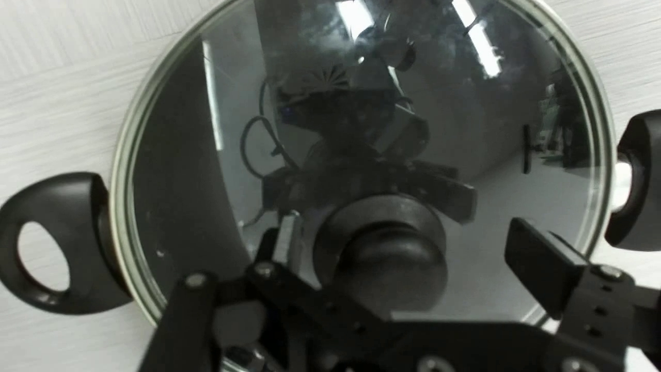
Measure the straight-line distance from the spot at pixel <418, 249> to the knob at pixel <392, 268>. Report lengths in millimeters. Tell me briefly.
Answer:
roughly 13 mm
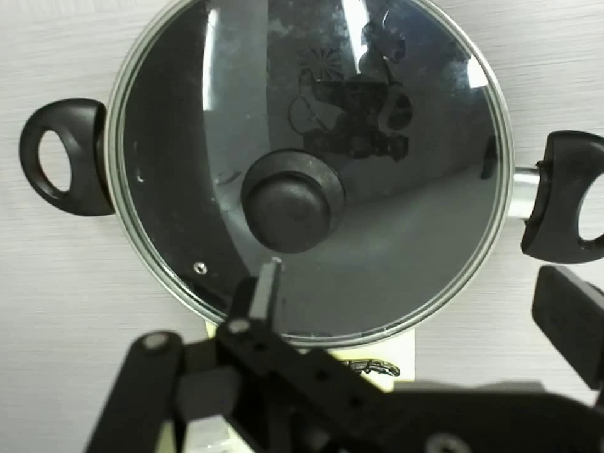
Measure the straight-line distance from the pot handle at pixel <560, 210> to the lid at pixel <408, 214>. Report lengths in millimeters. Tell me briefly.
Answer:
roughly 87 mm
